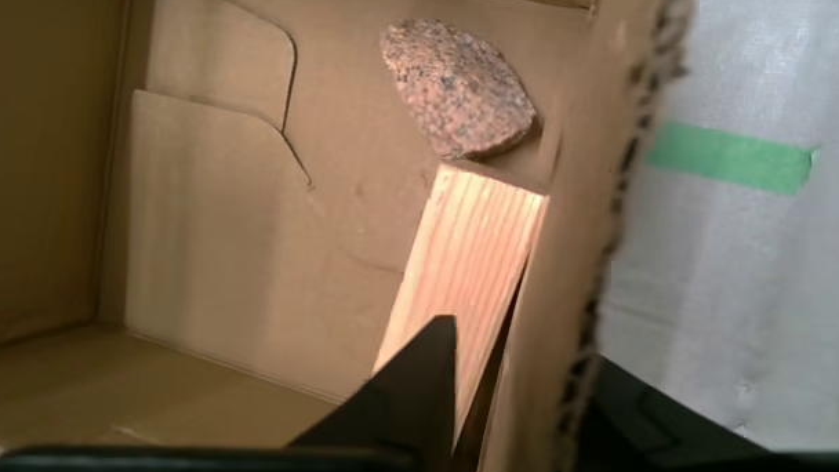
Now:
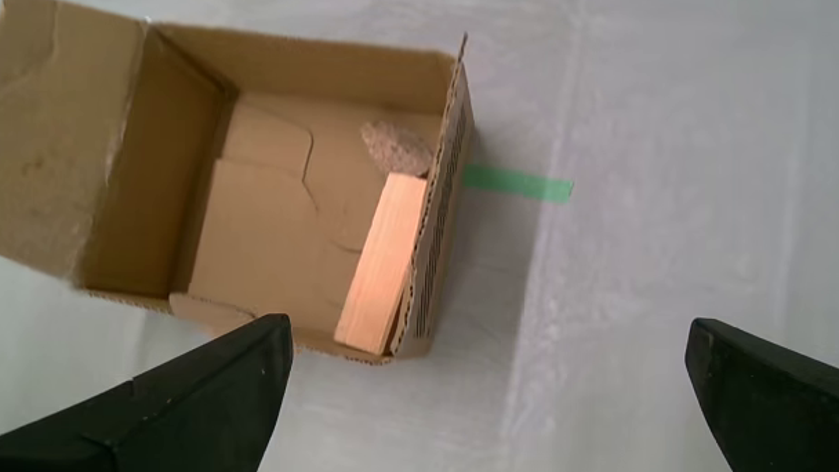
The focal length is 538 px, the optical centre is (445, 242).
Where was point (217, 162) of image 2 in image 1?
[138, 93]
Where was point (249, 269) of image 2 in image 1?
[208, 285]
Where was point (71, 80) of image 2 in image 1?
out of view
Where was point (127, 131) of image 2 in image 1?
out of view
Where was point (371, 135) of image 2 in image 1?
[401, 54]
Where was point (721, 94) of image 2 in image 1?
out of view
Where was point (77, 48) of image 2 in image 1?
out of view
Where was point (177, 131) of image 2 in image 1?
[40, 48]
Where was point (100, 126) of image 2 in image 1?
out of view
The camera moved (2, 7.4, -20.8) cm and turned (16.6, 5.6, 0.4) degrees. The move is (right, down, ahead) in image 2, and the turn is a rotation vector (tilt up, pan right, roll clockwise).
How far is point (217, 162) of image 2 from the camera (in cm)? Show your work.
Match in image 1: (138, 93)
Lens distortion: small
With the camera's turn undone = (138, 93) rotated by (-16.6, -5.6, -0.4) degrees = (77, 251)
Disparity in x = 77 - 217 = -140 px
Pixels from centre = 77 - 445 = -368 px
Depth = (focal length * move right - pixels from centre * move ahead) / disparity = (538 * 2 - (-368) * (-20.8)) / (-140) = (1076 - 7654.4) / (-140) = -6578.4 / (-140) = 47.0 cm
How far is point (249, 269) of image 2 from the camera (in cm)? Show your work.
Match in image 1: (208, 285)
Lens distortion: small
With the camera's turn undone = (208, 285) rotated by (-16.6, -5.6, -0.4) degrees = (123, 459)
Disparity in y = 459 - 269 = 190 px
Pixels from centre = 459 - 242 = 217 px
Depth = (focal length * move down - pixels from centre * move ahead) / disparity = (538 * 7.4 - 217 * (-20.8)) / 190 = (3981.2 - (-4513.6)) / 190 = 8494.8 / 190 = 44.7 cm
